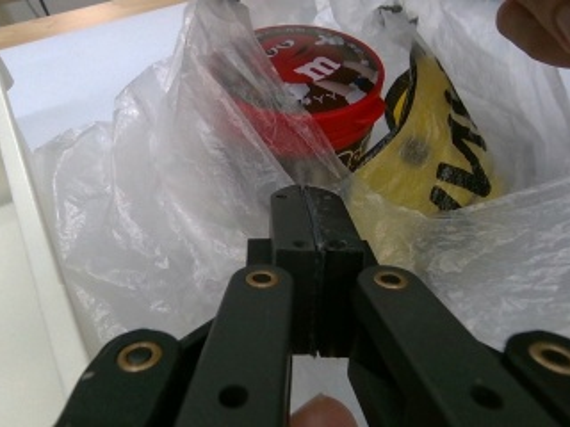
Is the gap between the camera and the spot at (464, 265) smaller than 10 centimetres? No.
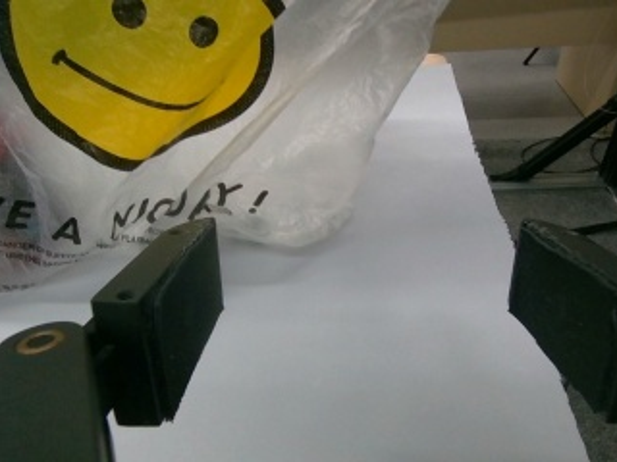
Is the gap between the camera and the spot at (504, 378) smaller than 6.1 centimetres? No.
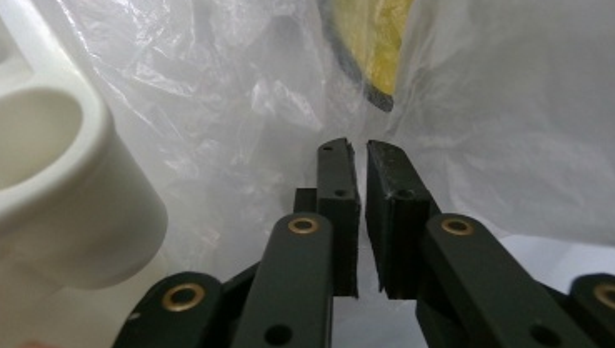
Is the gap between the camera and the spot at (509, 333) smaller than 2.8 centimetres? No.
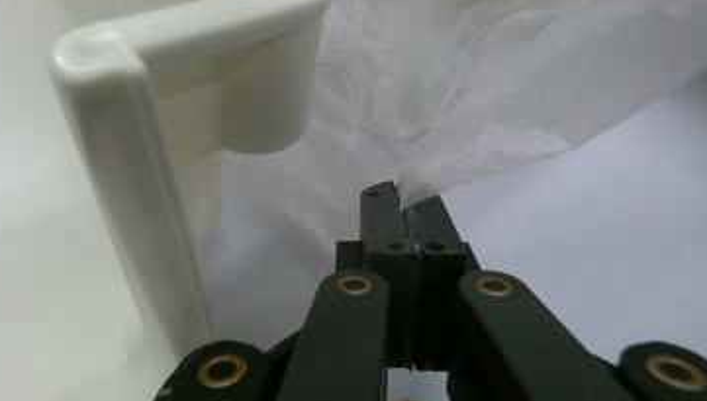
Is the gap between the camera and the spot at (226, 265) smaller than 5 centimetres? No.
